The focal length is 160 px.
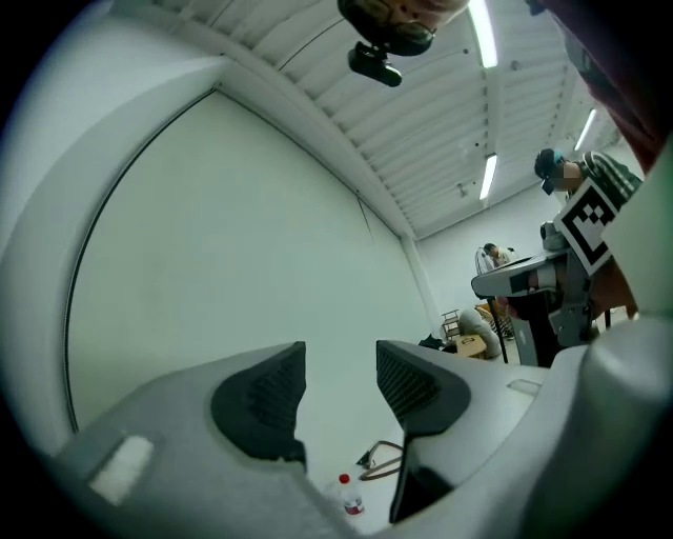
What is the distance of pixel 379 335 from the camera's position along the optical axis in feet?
3.12

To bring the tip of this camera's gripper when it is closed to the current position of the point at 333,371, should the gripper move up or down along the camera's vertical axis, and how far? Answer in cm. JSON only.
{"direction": "down", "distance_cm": 35.7}

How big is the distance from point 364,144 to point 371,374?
214.4cm

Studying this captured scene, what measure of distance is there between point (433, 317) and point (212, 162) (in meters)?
3.33

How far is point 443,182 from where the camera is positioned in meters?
2.24

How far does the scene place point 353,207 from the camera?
153.7 cm

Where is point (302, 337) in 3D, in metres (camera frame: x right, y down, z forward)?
(-0.124, 0.247, 0.522)

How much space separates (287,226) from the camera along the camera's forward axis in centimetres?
67.9

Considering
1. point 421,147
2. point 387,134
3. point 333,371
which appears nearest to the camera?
point 333,371

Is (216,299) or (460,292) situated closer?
(216,299)

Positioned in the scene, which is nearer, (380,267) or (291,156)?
(291,156)

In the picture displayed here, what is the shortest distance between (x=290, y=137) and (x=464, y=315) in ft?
10.59

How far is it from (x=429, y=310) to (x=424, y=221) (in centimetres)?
201.6

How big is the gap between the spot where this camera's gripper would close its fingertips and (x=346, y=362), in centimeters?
63.8

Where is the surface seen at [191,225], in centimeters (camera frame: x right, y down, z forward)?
(-42.3, -12.1, 35.6)

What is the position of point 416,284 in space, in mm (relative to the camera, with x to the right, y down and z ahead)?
(1487, 329, 2781)

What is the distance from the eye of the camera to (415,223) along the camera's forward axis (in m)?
3.35

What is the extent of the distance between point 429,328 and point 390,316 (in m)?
1.77

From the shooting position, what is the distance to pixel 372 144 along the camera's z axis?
1.55m

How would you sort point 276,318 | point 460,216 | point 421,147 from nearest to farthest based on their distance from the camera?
1. point 276,318
2. point 421,147
3. point 460,216

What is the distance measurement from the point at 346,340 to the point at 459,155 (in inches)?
112.02

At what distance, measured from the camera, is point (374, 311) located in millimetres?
1033

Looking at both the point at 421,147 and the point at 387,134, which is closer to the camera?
the point at 387,134

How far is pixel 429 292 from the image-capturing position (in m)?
2.67

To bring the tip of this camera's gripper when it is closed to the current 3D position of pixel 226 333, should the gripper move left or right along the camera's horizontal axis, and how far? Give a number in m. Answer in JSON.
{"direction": "left", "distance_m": 0.297}

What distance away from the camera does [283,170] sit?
81.9 cm

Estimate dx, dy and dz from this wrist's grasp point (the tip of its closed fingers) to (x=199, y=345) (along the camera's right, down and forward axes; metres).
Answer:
(-0.336, 0.133, 0.172)
